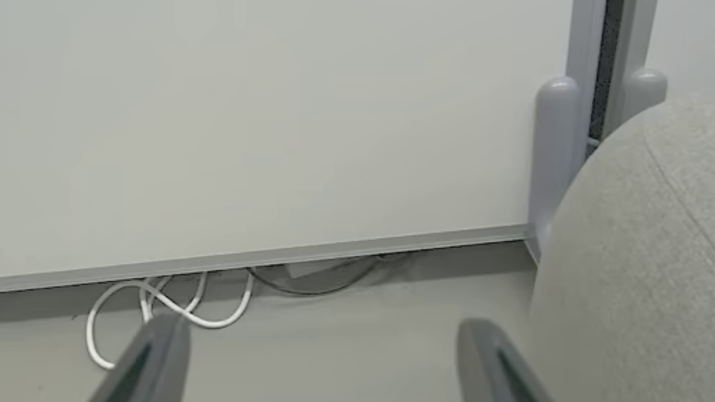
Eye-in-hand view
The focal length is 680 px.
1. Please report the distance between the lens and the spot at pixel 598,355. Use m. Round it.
Maybe 0.32 metres.
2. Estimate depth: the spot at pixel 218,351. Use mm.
Maybe 729 millimetres.
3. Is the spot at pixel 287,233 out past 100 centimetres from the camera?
No.
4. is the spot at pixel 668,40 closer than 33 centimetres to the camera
No.
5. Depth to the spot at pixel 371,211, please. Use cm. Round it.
It's 73 centimetres away.
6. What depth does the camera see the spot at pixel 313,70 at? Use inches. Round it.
Estimated at 25 inches.
